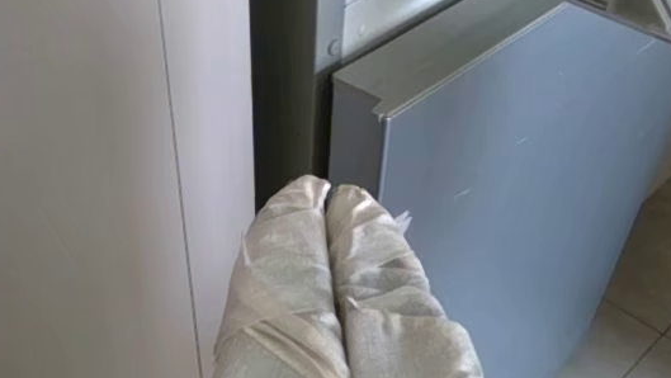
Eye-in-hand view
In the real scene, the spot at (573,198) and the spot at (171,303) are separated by 19 inches, point to point.
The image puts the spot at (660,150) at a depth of 43 inches.
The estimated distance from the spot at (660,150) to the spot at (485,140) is 21 inches.
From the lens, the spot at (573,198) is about 36 inches away.
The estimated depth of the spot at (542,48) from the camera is 26 inches.
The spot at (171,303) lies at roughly 23 inches from the camera.
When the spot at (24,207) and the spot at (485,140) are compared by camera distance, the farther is the spot at (485,140).
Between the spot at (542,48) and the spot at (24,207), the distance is 16 inches.
